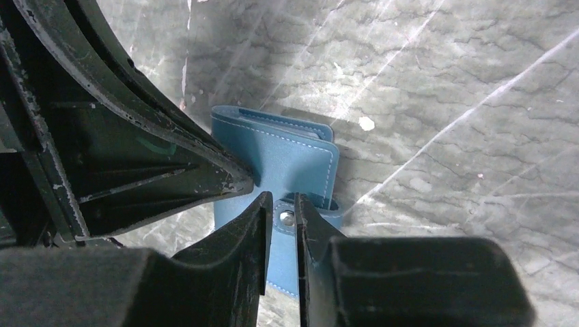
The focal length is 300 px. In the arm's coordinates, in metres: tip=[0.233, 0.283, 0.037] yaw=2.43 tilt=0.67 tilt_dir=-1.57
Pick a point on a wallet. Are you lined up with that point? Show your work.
Wallet: pixel (284, 146)
Going straight down, the gripper lands at: (293, 190)
Offset right in the picture ≈ -0.005 m
Offset up in the picture ≈ 0.024 m
Picture right, in the arm's axes = (cos(yaw), sin(yaw)) = (cos(2.43), sin(2.43)) = (-0.757, 0.653)
Picture up, in the arm's axes = (-sin(yaw), cos(yaw)) = (-0.653, -0.757)
Move = offset right · picture right + offset up · picture up = -0.005 · (-0.757, 0.653) + 0.024 · (-0.653, -0.757) = (-0.012, -0.021) m
Goal = tip + move = (0.233, 0.283) + (-0.012, -0.021) = (0.221, 0.262) m
Distance to move = √((-0.012)² + (-0.021)²) = 0.024 m
Lined up (within 0.02 m)? 0.024 ≥ 0.02, so no
